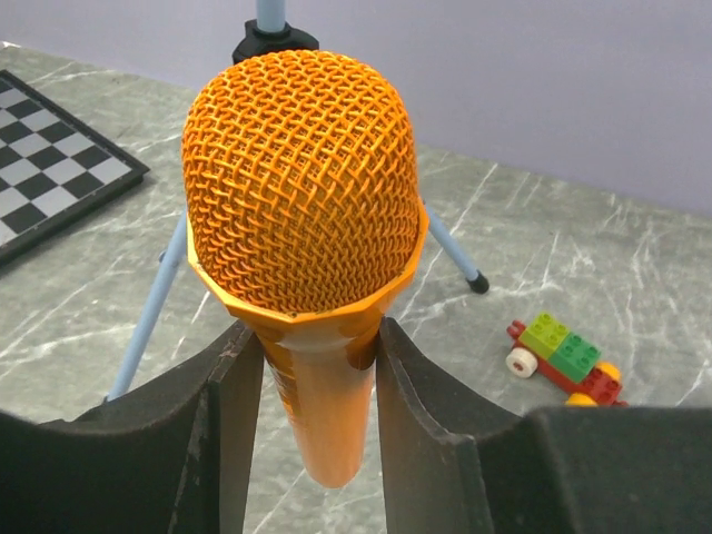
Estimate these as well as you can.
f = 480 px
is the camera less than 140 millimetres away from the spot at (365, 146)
Yes.
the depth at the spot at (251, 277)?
91 millimetres.
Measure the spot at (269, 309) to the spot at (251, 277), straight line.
8 millimetres.
